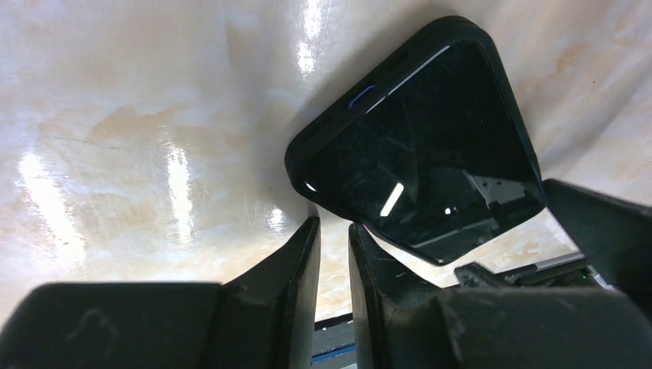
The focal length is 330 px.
Input: If this photo were printed on thin paper and viewed from the back against a light, which side would the dark phone case at (451,30) be on, right or left?
a) left b) right
Output: a)
Input: Suppose the image is cut down the middle and the two halves trade places. Would the part of the dark phone case at (451,30) then sit in the right-hand half?
a) no b) yes
Output: a)
